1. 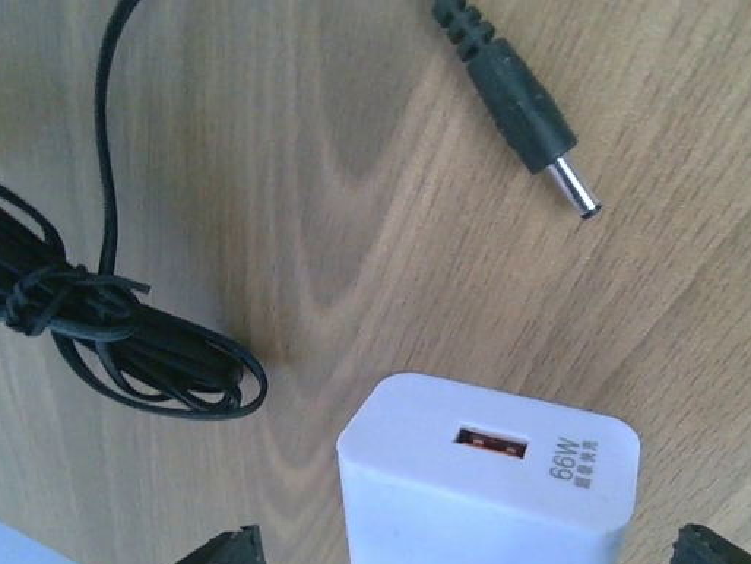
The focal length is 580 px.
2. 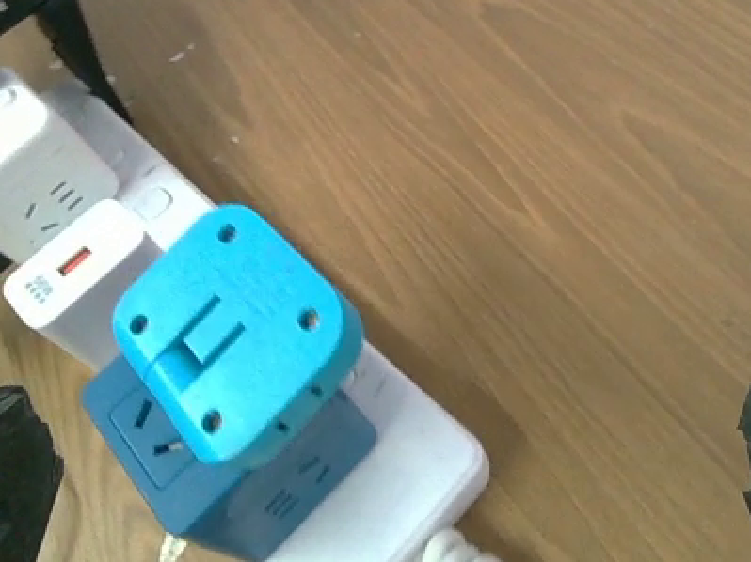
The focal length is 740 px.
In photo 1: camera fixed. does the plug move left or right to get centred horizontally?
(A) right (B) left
B
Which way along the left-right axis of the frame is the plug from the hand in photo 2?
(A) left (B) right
A
